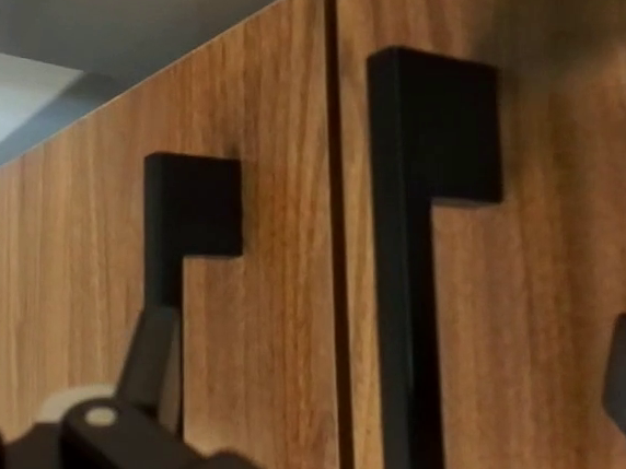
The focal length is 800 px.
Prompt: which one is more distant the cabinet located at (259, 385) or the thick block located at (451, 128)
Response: cabinet

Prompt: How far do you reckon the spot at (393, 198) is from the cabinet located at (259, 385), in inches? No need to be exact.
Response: 4

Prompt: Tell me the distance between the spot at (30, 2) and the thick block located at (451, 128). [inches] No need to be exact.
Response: 21

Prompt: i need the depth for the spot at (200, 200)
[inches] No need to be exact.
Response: 10

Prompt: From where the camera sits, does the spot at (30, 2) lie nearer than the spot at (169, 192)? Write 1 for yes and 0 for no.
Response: 0

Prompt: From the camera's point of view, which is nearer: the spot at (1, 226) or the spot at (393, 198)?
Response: spot at (393, 198)

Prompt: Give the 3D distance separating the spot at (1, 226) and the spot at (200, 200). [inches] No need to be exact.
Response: 10

